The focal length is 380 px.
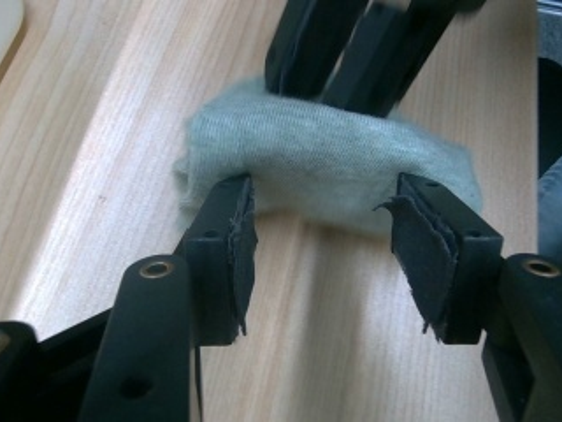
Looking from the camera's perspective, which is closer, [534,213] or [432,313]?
[432,313]

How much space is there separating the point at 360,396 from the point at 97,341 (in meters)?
0.086

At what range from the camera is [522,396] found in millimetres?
62

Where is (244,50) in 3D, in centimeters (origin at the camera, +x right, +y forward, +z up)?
(-1.5, 16.4, 6.9)

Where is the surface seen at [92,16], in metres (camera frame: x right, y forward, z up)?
(-0.084, 0.172, 0.086)

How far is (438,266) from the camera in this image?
7.6 cm

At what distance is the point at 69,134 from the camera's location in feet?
0.503

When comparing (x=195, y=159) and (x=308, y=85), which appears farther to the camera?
(x=308, y=85)

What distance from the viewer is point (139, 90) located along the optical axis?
0.159 meters

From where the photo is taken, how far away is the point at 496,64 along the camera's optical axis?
159mm

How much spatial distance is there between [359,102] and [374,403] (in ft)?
0.306

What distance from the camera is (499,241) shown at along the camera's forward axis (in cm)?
6.8

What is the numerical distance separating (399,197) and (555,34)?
1.125m

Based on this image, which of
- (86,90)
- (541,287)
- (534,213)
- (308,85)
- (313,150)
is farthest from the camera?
(86,90)

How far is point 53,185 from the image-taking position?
0.481 ft

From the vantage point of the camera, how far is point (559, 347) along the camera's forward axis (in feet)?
0.167

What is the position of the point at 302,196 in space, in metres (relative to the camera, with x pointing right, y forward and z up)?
(0.006, 0.103, 0.004)

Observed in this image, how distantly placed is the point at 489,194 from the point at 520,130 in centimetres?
3.3

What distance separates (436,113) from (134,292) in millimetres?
135

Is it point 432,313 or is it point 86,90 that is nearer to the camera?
point 432,313

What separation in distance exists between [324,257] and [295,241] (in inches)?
0.45

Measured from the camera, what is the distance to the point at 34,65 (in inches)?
6.45

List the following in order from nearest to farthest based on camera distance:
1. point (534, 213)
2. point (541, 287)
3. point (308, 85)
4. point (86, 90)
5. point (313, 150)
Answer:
point (541, 287) < point (313, 150) < point (308, 85) < point (534, 213) < point (86, 90)
